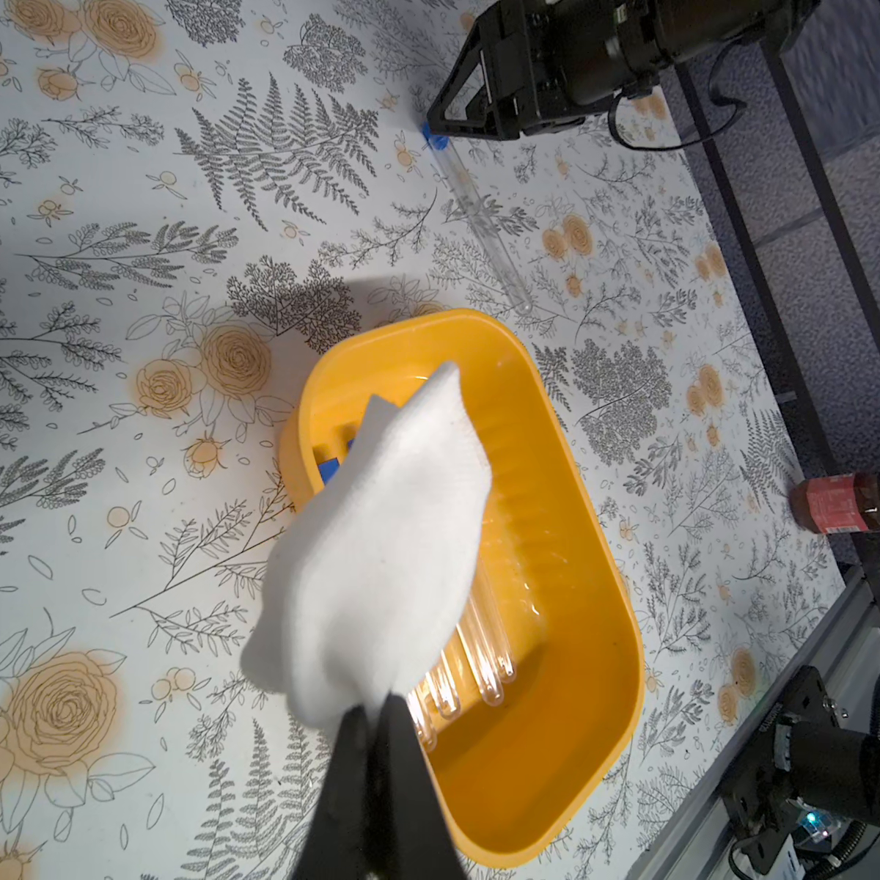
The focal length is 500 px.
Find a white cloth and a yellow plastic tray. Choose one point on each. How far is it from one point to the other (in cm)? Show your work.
White cloth: at (349, 658), depth ≈ 9.0 cm
Yellow plastic tray: at (520, 759), depth ≈ 27.8 cm
Difference in the image plane ≈ 15.9 cm
Depth difference = 27.8 − 9.0 = 18.8 cm
Total distance = √(difference in the image plane² + depth difference²) = √(15.9² + 18.8²) = 24.6 cm
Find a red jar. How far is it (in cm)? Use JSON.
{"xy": [853, 502], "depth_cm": 50.6}
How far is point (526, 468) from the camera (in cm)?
31.7
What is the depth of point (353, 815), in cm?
6.7
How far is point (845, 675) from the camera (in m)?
0.536
